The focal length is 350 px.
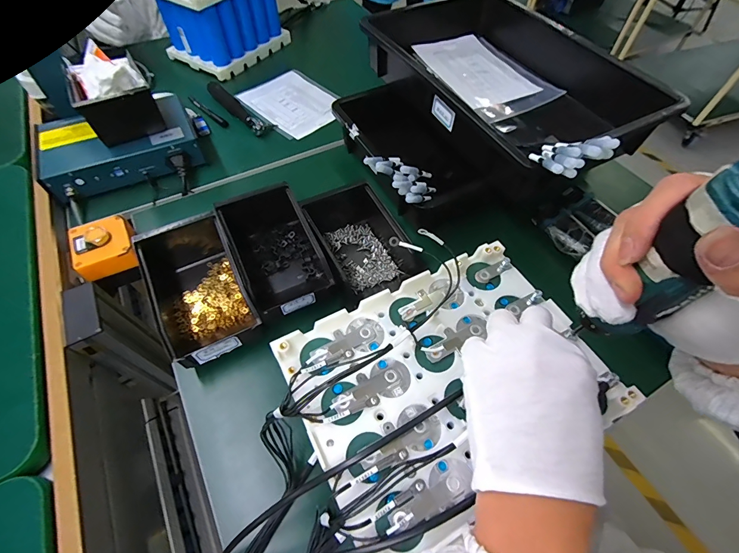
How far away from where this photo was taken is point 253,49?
0.818 meters

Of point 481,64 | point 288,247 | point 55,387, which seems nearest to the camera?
point 55,387

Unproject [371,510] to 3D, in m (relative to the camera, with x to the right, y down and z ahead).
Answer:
(0.001, 0.154, 0.232)

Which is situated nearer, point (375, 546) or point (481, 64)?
point (375, 546)

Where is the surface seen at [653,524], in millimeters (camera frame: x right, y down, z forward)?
(779, 681, 968)

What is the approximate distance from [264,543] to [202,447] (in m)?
0.122

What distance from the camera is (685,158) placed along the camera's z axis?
6.051 feet

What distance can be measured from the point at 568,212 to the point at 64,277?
0.721 meters

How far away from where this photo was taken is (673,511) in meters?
0.973

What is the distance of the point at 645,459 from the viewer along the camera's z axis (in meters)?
1.025

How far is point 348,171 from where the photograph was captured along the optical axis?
1.994 feet

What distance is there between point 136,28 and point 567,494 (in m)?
1.192

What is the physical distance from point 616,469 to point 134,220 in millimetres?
1364

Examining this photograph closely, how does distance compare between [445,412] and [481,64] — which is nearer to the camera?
[445,412]

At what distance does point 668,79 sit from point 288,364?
2.687m

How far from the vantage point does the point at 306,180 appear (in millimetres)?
613

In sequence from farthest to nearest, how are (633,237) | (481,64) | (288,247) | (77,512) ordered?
(481,64), (288,247), (77,512), (633,237)

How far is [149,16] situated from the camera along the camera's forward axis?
86.1 centimetres

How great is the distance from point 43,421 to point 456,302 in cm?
43.4

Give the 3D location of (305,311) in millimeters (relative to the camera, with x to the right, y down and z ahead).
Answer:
(-83, 46, 459)

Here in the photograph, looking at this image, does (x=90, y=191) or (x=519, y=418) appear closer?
(x=519, y=418)

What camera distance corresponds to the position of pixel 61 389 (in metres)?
0.381

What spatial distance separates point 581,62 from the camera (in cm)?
62.4
